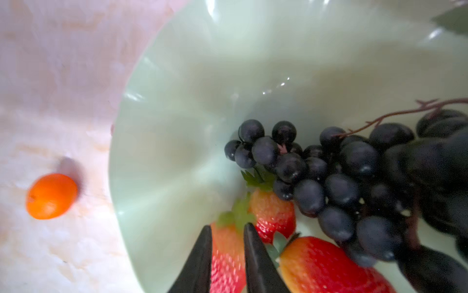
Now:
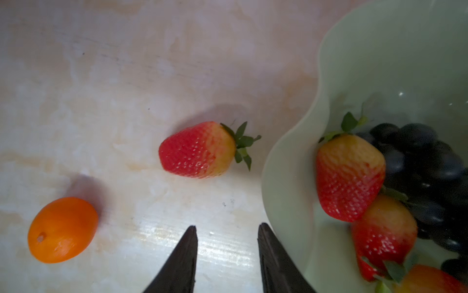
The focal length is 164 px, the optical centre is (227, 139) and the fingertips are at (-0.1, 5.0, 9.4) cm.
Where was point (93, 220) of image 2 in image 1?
[72, 190]
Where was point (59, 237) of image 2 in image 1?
[45, 200]
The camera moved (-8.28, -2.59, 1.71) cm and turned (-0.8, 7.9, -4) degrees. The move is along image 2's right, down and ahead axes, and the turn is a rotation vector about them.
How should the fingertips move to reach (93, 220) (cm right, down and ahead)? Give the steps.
Same point in image 1: (72, 190)
Lens distortion: small
Without the rotation = (72, 190) rotated by (0.8, -7.9, 4) degrees = (19, 182)
Shift in x = 19 − 93 = -74 px
Pixels from centre = 19 − 227 = -208 px
Depth = (focal length × move right − pixels from centre × move ahead) / shift = (164 × (-8.28) − (-208) × 1.71) / (-74) = (-1357.92 − (-355.68)) / (-74) = -1002.24 / (-74) = 13.5 cm
Right of the camera ≈ -11.0 cm
Down from the camera ≈ 6.2 cm
Offset = (right, down, depth) − fingertips = (-11.0, 6.2, 13.5) − (-0.1, 5.0, 9.4) = (-10.9, 1.2, 4.1) cm
Is that point where the fingertips would close? no
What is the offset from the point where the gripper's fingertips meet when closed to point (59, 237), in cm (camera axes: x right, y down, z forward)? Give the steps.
Same point in image 1: (45, 200)
Lens distortion: small
Without the rotation = (45, 200) rotated by (0.8, -7.9, 4) degrees = (-19, 193)
Shift in x = -19 − 59 = -78 px
Pixels from centre = -19 − 227 = -246 px
Depth = (focal length × move right − pixels from centre × move ahead) / shift = (164 × (-8.28) − (-246) × 1.71) / (-78) = (-1357.92 − (-420.66)) / (-78) = -937.26 / (-78) = 12.0 cm
Right of the camera ≈ -12.3 cm
Down from the camera ≈ 6.8 cm
Offset = (right, down, depth) − fingertips = (-12.3, 6.8, 12.0) − (-0.1, 5.0, 9.4) = (-12.2, 1.8, 2.6) cm
Is that point where the fingertips would close? no
